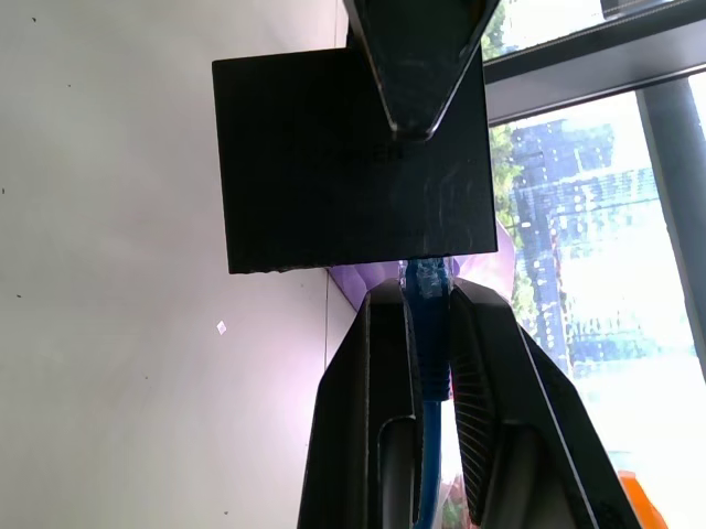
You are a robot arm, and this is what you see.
Query: Locate the box and estimate the distance from the camera (cm). Write "not visible" for anything that's not in the picture.
Result: [331, 154], 8.0 centimetres
